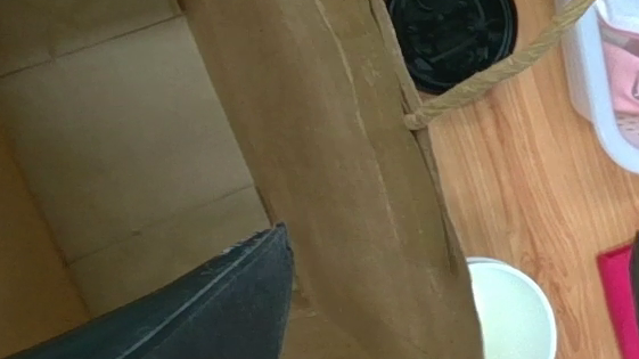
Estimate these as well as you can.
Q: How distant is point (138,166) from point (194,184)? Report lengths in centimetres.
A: 3 centimetres
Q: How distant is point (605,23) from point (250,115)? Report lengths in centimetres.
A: 23 centimetres
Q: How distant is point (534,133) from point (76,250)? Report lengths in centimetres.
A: 30 centimetres
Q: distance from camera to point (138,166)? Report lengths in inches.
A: 18 inches
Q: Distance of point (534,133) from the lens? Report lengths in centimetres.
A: 50 centimetres
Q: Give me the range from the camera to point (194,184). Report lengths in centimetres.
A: 47 centimetres
